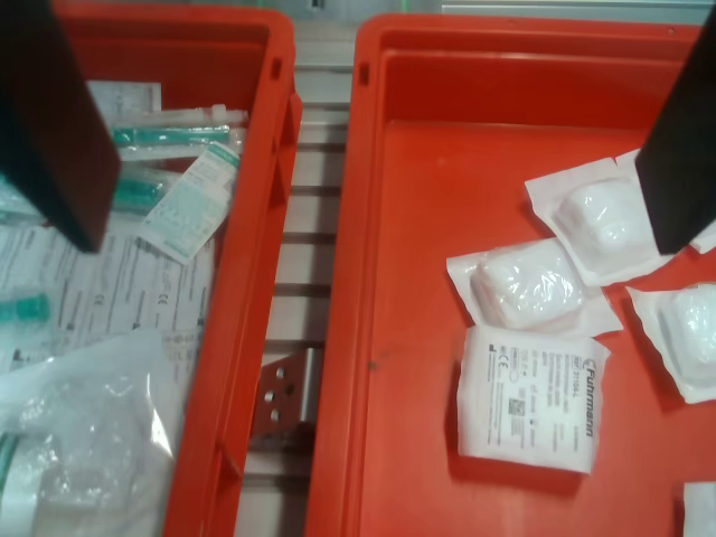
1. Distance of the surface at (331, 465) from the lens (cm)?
29 cm
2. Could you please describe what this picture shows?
Two red plastic bins sit side by side, the left one holding assorted packaged medical supplies and the right one holding several small white sealed packets, with dark gripper fingers at the photo's edges.
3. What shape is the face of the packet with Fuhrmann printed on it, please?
Roughly square
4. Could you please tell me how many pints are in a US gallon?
There are eight pints in a US gallon.
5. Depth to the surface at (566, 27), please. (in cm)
43 cm
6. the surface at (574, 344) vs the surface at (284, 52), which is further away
the surface at (284, 52)
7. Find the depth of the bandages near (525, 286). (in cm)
39 cm
